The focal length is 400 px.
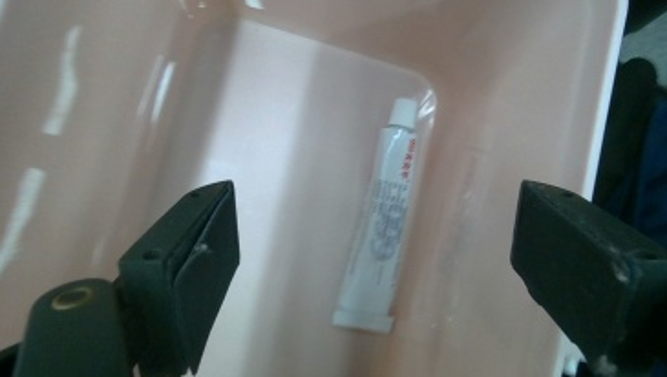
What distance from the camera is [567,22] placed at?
13.3 cm

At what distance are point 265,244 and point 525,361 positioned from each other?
138mm

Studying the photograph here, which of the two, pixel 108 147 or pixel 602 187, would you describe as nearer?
pixel 108 147

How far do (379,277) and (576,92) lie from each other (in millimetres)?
132

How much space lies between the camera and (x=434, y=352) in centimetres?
18.1

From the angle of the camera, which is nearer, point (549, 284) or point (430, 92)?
point (549, 284)

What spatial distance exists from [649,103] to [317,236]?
0.295 m

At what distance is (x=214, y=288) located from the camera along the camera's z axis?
0.270 ft

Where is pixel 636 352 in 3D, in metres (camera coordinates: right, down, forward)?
(0.052, 0.028, 0.068)

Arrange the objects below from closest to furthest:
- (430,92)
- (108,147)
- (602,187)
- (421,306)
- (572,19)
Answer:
1. (572,19)
2. (108,147)
3. (421,306)
4. (430,92)
5. (602,187)

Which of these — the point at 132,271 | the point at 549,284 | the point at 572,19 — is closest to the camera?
the point at 132,271

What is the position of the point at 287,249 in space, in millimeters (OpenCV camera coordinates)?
(-25, 34, 220)

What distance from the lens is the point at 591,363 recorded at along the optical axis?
73 millimetres

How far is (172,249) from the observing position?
67mm

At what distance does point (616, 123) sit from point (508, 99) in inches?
8.08

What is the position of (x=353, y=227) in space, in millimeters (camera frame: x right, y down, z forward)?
(11, 22, 227)

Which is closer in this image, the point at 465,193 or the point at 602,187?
the point at 465,193

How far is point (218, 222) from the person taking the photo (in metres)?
0.084

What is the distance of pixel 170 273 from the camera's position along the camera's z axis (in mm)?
65

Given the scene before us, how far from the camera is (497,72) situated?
0.581ft

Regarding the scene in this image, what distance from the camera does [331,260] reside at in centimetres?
22.4

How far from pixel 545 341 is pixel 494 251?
42mm

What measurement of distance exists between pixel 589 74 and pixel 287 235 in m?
0.157
